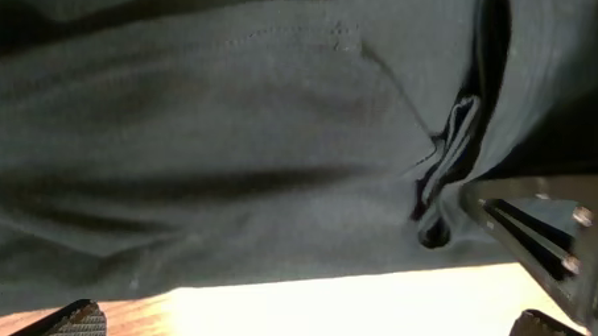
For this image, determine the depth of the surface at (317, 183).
195 millimetres
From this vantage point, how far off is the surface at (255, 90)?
169 millimetres
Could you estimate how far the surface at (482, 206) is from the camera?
206 millimetres
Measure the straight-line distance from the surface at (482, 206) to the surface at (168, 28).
160 millimetres
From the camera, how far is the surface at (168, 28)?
151 millimetres
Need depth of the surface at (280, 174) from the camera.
190 millimetres
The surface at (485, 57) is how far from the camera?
182 millimetres
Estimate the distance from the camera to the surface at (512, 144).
198 millimetres
